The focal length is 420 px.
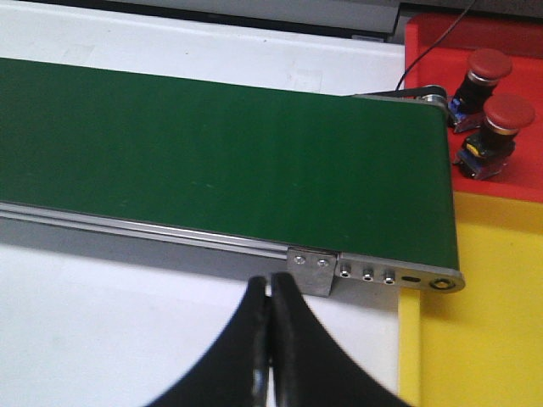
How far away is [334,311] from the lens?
32.2 centimetres

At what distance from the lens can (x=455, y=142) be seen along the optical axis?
1.377 feet

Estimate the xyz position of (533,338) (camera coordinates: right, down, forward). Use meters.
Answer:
(0.192, 0.105, 0.306)

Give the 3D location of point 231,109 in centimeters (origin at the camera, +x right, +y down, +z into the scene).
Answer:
(-3.1, -7.0, 35.0)

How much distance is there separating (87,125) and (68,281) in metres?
0.127

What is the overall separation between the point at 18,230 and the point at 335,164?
0.281m

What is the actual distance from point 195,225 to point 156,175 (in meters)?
0.055

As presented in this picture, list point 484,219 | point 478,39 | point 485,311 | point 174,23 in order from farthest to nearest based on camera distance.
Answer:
point 174,23 → point 478,39 → point 484,219 → point 485,311

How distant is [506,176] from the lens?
394 millimetres

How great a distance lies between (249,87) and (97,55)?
0.250 metres

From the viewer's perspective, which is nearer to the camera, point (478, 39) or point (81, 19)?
point (478, 39)

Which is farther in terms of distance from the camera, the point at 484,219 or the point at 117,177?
the point at 484,219

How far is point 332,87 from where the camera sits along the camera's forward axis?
1.538 ft

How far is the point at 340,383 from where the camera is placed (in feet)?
0.217

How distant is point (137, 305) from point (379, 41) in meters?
0.412

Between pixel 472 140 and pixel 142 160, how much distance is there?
10.92 inches

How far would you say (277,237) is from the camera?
0.281m

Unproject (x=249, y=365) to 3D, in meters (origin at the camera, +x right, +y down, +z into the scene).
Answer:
(-0.003, 0.029, 0.072)

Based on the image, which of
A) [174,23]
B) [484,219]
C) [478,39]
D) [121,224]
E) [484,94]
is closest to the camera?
[121,224]

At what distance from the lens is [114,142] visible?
331 mm

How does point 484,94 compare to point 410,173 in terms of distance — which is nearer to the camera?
point 410,173

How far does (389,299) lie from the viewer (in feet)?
1.070

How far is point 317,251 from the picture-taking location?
277 millimetres
